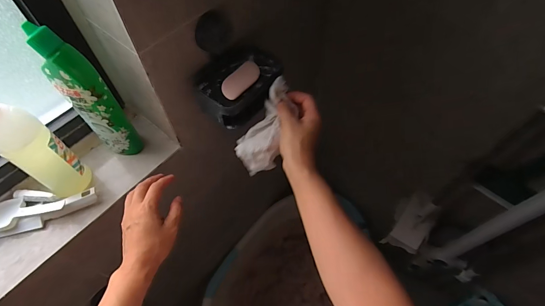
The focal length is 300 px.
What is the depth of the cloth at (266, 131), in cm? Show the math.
Edge pixels: (282, 76), (249, 175)
Real span ≈ 16.2 cm
Span in the image = sqrt((282 - 249)^2 + (175 - 76)^2) = 104 px
Distance from the camera = focal length * real span / span in the image = 300 * 16.2 / 104 = 46.7 cm
